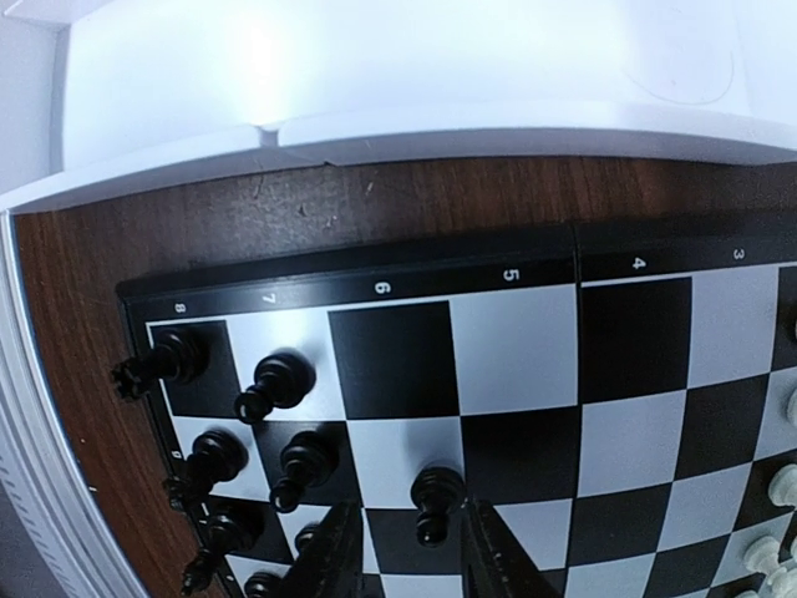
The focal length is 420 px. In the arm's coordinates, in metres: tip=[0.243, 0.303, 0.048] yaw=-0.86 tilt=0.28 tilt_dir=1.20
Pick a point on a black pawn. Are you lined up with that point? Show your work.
Black pawn: pixel (438, 486)
Spot straight below the gripper: (419, 484)
Offset right in the image ~ 0.005 m
Offset up in the image ~ 0.000 m
Image right, in the arm's axes = (cos(yaw), sin(yaw)) = (cos(-0.86), sin(-0.86)) = (0.652, -0.758)
Image up, in the arm's axes = (-sin(yaw), cos(yaw)) = (0.758, 0.652)
Move = offset right * image right + offset up * image up = 0.005 * (0.652, -0.758) + 0.000 * (0.758, 0.652) = (0.003, -0.004) m
Target = tip + move = (0.243, 0.303) + (0.003, -0.004) = (0.246, 0.299) m
Distance to move = sqrt(0.003**2 + (-0.004)**2) = 0.005 m
Lined up (within 0.02 m)? 0.005 < 0.02, so yes
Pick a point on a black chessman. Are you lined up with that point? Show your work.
Black chessman: pixel (283, 374)
Spot straight below the gripper: (419, 484)
Offset right in the image ~ -0.036 m
Offset up in the image ~ 0.031 m
Image right, in the arm's axes = (cos(yaw), sin(yaw)) = (cos(-0.86), sin(-0.86)) = (0.652, -0.758)
Image up, in the arm's axes = (-sin(yaw), cos(yaw)) = (0.758, 0.652)
Move = offset right * image right + offset up * image up = -0.036 * (0.652, -0.758) + 0.031 * (0.758, 0.652) = (0.000, 0.048) m
Target = tip + move = (0.243, 0.303) + (0.000, 0.048) = (0.243, 0.351) m
Distance to move = sqrt(0.000**2 + 0.048**2) = 0.048 m
Lined up (within 0.02 m)? 0.048 >= 0.02, so no
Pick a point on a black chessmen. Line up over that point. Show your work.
Black chessmen: pixel (178, 355)
Spot straight below the gripper: (419, 484)
Offset right in the image ~ -0.070 m
Offset up in the image ~ 0.035 m
Image right, in the arm's axes = (cos(yaw), sin(yaw)) = (cos(-0.86), sin(-0.86)) = (0.652, -0.758)
Image up, in the arm's axes = (-sin(yaw), cos(yaw)) = (0.758, 0.652)
Move = offset right * image right + offset up * image up = -0.070 * (0.652, -0.758) + 0.035 * (0.758, 0.652) = (-0.019, 0.076) m
Target = tip + move = (0.243, 0.303) + (-0.019, 0.076) = (0.224, 0.379) m
Distance to move = sqrt((-0.019)**2 + 0.076**2) = 0.078 m
Lined up already (within 0.02 m)? 0.078 >= 0.02, so no
